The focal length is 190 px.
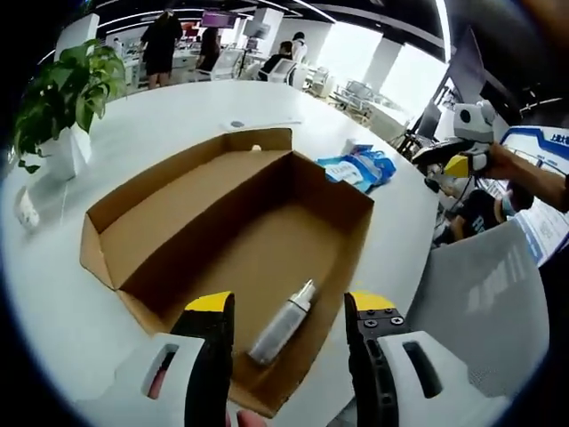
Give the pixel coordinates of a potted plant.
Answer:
(67, 93)

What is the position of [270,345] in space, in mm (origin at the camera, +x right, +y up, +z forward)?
(-21, -134, 152)

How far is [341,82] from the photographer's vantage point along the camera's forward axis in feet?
13.22

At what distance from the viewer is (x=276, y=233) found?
28.0 cm

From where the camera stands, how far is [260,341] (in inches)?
6.05

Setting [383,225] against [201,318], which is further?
[383,225]

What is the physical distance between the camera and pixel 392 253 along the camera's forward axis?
33.2 cm

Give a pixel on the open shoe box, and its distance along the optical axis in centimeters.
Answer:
(240, 240), 25.3 centimeters

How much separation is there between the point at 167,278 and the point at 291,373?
14.9 cm

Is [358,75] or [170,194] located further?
[358,75]

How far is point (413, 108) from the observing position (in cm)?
332.1

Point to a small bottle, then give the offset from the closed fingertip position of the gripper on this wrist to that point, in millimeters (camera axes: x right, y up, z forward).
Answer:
(282,325), offset (-7, -67, 44)

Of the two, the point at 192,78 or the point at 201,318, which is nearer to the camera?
the point at 201,318

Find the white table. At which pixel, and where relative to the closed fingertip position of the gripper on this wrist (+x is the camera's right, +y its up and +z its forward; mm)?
[178, 115], offset (-343, 344, 316)

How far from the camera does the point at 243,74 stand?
2.87m

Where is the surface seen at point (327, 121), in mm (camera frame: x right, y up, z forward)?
(152, 381, 720)

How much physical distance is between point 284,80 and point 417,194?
9.948 feet

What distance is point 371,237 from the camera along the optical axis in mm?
343

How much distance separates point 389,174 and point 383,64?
4.96 metres

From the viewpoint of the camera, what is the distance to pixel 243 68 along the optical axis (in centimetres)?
295.6

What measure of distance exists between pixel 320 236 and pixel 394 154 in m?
0.69
